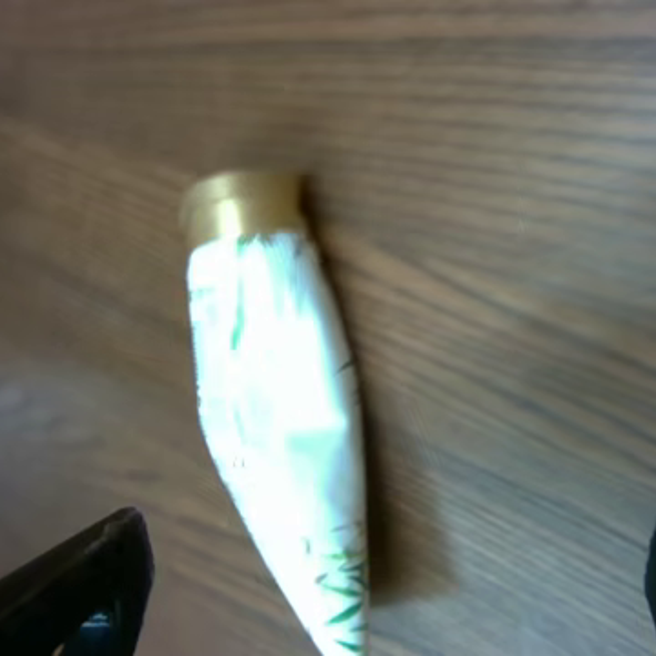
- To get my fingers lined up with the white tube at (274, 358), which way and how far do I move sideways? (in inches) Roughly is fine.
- Approximately 2 in left.
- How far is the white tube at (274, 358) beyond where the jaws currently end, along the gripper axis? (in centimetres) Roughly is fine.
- Roughly 12 cm ahead of the tips.
